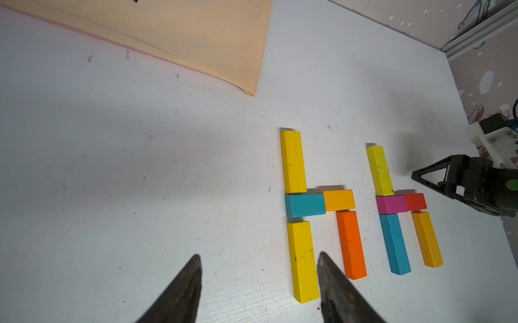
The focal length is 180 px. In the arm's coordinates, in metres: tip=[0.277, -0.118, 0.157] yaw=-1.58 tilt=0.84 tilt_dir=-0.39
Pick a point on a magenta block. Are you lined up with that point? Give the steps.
Magenta block: at (392, 204)
Spot straight below the gripper: (213, 236)
Error right in the image ≈ 0.313 m
Error up in the image ≈ 0.040 m
Image right, in the arm's axes = (cos(yaw), sin(yaw)) = (cos(-1.58), sin(-1.58)) = (-0.009, -1.000)
Image up, in the arm's axes = (-sin(yaw), cos(yaw)) = (1.000, -0.009)
Move = error right × image right + error up × image up = 0.313 × (-0.009, -1.000) + 0.040 × (1.000, -0.009) = (0.037, -0.313) m
Goal = tip + move = (0.277, -0.118) + (0.037, -0.313) = (0.314, -0.431) m
Distance to move = √(0.037² + (-0.313)²) = 0.315 m
Lined up (within 0.02 m)? 0.315 ≥ 0.02, so no
